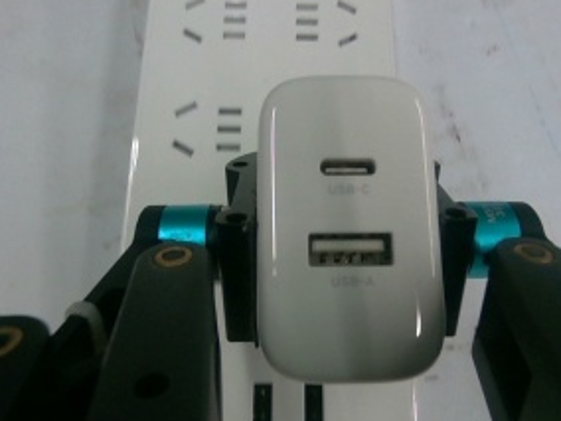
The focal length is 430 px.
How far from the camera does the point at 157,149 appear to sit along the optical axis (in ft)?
0.450

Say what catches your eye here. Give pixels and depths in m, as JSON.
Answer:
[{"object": "white USB charger", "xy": [350, 232], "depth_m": 0.081}, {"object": "strip", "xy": [271, 34], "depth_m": 0.149}]

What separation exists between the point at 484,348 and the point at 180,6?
0.466 ft

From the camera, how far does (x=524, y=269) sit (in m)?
0.071

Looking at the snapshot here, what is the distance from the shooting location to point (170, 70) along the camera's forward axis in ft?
0.476

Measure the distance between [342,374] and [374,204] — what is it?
0.104 ft

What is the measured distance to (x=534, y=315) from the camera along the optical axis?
6.1 centimetres

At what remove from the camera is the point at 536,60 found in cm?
18.2

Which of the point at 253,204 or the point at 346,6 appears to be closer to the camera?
the point at 253,204

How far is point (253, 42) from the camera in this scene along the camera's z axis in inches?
5.84

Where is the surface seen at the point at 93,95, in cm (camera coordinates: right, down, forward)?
(-7.5, -4.6, 17.5)

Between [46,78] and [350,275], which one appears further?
[46,78]

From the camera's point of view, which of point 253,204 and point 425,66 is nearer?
point 253,204

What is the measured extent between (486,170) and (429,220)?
0.103m

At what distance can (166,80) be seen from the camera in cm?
14.4

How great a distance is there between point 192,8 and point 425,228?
118mm

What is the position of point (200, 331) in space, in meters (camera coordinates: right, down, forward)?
(-0.011, 0.017, 0.060)

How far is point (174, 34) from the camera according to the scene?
5.85 inches
